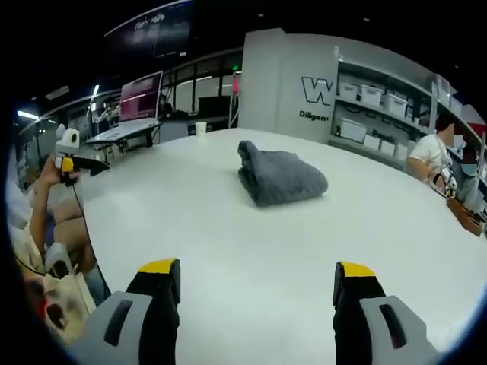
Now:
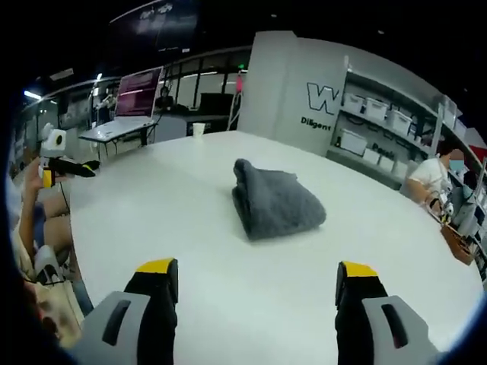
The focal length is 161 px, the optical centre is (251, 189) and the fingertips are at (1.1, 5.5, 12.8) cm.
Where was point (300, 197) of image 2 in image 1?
[302, 170]
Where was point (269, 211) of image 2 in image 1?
[274, 180]
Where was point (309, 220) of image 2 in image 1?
[312, 187]
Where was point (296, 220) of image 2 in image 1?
[300, 186]
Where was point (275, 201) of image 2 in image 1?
[279, 173]
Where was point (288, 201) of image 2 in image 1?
[291, 173]
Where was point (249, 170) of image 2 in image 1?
[252, 150]
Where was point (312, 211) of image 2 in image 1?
[314, 180]
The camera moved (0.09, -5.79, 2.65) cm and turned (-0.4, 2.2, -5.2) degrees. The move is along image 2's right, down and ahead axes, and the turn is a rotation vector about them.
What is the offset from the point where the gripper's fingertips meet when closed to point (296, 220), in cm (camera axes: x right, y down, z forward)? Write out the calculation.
In image 1: (300, 186)
Lens distortion: small
With the camera's turn undone = (300, 186) rotated by (0.4, -2.2, 5.2) degrees = (293, 189)
Parallax in y = 189 - 220 = -31 px
Pixels from centre = 189 - 189 = 0 px
Depth = (focal length * move down - pixels from centre * move ahead) / parallax = (161 * (-5.79) - 0 * 2.65) / (-31) = (-932.19 - 0) / (-31) = -932.19 / (-31) = 30.1 cm
Right of the camera ≈ 8.7 cm
Down from the camera ≈ 6.2 cm
Offset = (right, down, depth) - fingertips = (8.7, 6.2, 30.1) - (1.1, 5.5, 12.8) = (7.6, 0.7, 17.3) cm
If I closed now, would that point be between the fingertips? no
